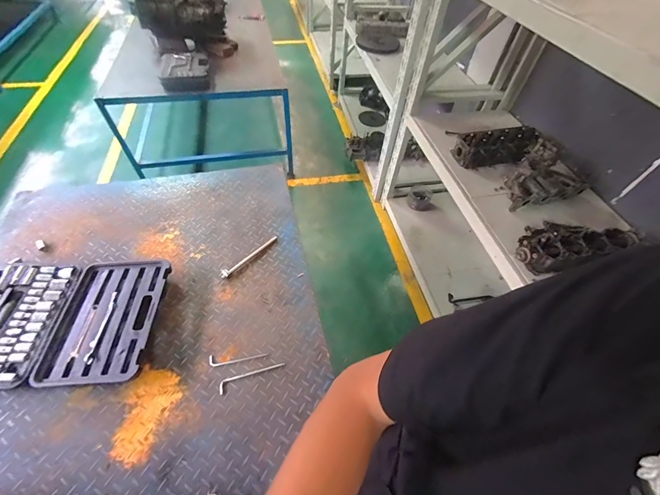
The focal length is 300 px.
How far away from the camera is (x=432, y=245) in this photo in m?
1.910

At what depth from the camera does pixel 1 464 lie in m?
0.746

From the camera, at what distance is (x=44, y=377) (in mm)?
815

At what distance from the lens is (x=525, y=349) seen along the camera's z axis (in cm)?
20.6

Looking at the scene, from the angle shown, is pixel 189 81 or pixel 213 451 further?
pixel 189 81

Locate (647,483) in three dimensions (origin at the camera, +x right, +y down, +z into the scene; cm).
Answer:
(15.3, 11.4, 14.4)

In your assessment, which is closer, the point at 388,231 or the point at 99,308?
the point at 99,308

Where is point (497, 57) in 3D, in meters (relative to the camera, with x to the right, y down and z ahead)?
(0.877, -0.998, 1.561)

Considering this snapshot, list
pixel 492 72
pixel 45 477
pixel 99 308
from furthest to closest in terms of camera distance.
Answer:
1. pixel 492 72
2. pixel 99 308
3. pixel 45 477

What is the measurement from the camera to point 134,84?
1.909 m

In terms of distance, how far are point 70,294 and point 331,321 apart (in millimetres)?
1162

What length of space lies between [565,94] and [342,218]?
1.352 metres

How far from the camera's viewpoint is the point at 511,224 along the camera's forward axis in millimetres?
1175

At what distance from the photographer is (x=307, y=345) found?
0.912 m

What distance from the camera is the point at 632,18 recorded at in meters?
0.870

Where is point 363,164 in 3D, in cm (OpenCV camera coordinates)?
(27.1, -66.4, 237.2)

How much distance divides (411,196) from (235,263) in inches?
56.43

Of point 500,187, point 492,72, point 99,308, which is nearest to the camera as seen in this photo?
point 99,308

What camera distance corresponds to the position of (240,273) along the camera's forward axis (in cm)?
106.8

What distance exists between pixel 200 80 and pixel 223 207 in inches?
39.46

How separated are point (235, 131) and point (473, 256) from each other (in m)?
2.190

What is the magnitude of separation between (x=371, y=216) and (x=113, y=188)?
1533 millimetres

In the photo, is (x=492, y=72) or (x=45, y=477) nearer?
(x=45, y=477)
